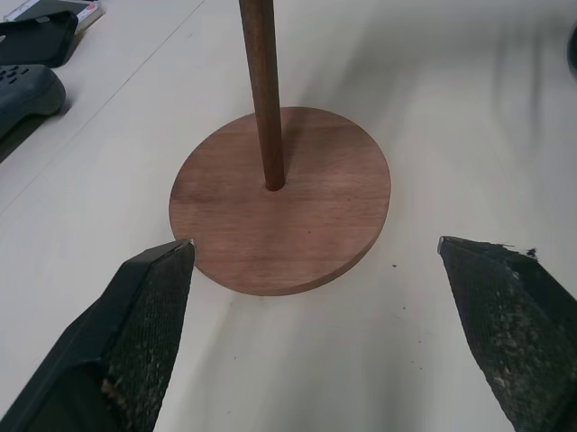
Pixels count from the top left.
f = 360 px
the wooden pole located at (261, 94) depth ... 6.3 inches
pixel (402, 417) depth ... 5.9 inches
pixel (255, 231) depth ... 8.1 inches
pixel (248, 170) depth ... 9.1 inches
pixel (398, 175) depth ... 8.8 inches
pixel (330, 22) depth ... 12.8 inches
